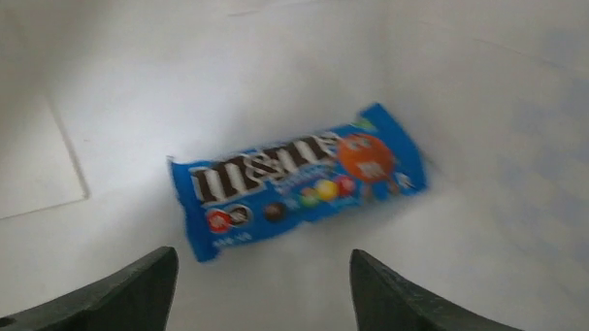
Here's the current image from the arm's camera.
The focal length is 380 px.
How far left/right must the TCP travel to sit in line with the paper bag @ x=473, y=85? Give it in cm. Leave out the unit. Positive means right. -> 13.1
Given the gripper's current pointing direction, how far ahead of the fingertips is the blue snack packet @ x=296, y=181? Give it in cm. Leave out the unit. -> 7.0
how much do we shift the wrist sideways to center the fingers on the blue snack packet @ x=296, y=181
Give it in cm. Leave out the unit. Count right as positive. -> 0.9
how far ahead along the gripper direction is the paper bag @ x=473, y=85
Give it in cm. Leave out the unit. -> 15.4
